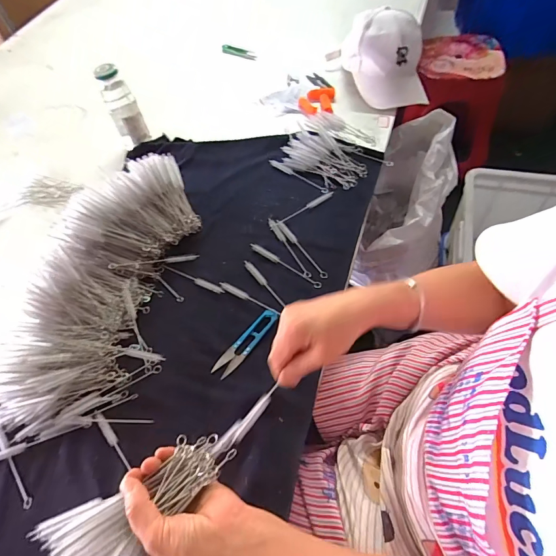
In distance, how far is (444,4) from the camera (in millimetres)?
1595

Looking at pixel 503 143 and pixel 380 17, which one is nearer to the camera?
pixel 380 17

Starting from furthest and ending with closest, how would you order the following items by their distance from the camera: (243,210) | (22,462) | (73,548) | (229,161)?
(229,161), (243,210), (22,462), (73,548)

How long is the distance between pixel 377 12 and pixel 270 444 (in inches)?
33.06

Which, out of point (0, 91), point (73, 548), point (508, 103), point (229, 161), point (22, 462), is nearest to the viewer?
point (73, 548)

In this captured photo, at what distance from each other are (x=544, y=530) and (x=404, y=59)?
823mm

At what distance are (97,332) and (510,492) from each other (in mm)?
498

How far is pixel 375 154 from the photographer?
0.713 metres

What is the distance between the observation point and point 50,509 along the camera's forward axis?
0.428 m

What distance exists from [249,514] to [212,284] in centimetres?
34.0

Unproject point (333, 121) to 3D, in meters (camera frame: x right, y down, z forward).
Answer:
(0.114, -0.318, 0.774)

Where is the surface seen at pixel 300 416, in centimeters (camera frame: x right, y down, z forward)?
(2.9, 17.5, 48.0)

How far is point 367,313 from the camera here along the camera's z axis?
375 mm

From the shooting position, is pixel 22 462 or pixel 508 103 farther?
pixel 508 103

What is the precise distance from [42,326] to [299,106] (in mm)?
638

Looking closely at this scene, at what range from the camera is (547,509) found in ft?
0.746

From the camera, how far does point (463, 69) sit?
1.161m

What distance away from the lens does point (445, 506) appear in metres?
0.339

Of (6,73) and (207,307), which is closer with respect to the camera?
(207,307)

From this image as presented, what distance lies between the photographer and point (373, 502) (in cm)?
47.4

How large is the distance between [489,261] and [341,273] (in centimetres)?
22.2

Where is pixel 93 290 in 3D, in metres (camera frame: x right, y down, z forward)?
(-0.266, 0.018, 0.549)

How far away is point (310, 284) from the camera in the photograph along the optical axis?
0.583 meters
